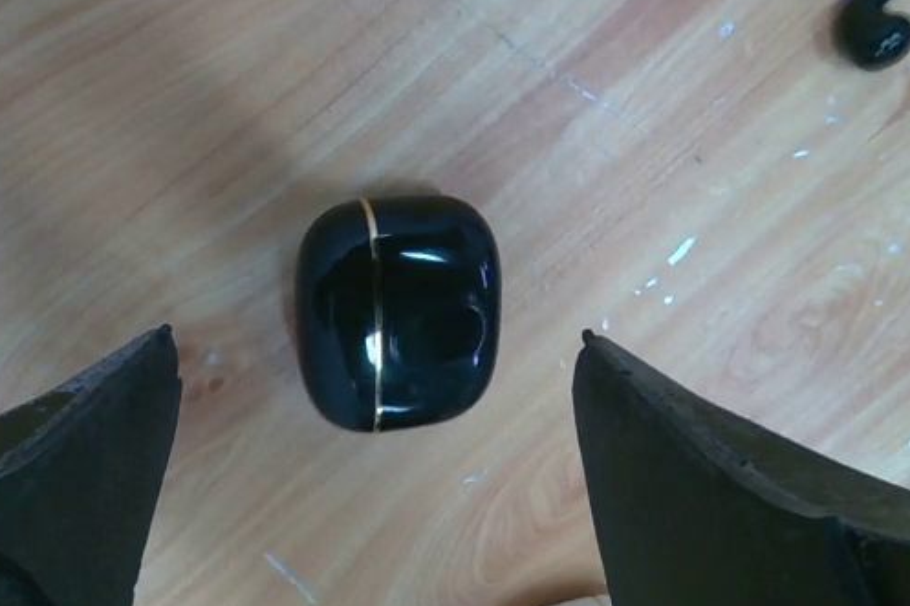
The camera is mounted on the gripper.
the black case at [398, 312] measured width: 4 cm
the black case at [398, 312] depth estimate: 16 cm
